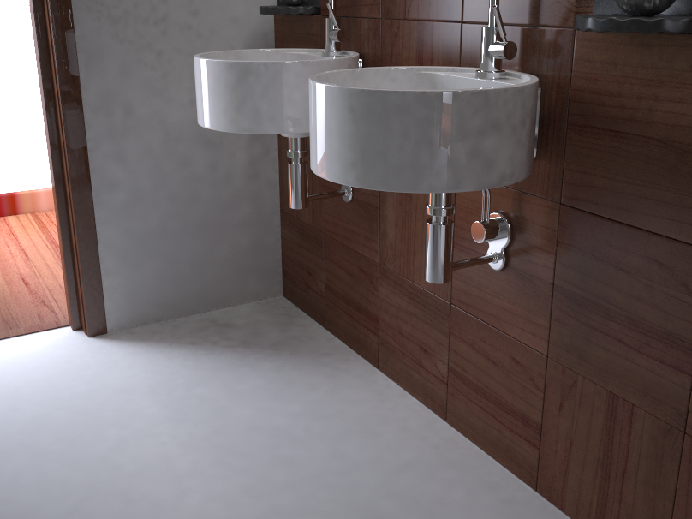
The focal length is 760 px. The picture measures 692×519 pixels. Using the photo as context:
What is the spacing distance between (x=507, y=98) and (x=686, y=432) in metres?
0.62

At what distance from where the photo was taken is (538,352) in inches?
61.0

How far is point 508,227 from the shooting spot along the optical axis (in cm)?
154

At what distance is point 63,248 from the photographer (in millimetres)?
2314

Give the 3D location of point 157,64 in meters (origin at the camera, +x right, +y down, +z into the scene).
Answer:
(-0.56, -0.57, 2.22)

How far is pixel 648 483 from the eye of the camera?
1.36 meters

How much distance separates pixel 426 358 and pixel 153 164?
103cm

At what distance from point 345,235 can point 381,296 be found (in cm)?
23

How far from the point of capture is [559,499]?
1.57 metres

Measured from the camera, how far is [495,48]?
1404 mm

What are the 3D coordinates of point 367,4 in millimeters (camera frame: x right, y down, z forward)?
(54, -635, 1873)

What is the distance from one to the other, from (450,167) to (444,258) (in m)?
0.31

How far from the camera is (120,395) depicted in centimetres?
203

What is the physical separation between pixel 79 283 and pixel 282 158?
74cm

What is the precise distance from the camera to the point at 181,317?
2.49 m

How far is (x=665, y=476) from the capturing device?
1.32 meters

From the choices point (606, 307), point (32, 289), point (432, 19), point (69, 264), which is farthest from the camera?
point (32, 289)

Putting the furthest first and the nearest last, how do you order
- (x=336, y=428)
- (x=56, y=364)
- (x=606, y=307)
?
(x=56, y=364)
(x=336, y=428)
(x=606, y=307)

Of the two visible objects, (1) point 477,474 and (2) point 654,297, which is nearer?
(2) point 654,297

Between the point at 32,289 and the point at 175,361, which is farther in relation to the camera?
the point at 32,289

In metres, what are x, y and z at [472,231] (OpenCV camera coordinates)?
(0.26, -0.06, 1.57)

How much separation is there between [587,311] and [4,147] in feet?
9.90

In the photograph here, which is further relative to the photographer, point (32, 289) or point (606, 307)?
point (32, 289)
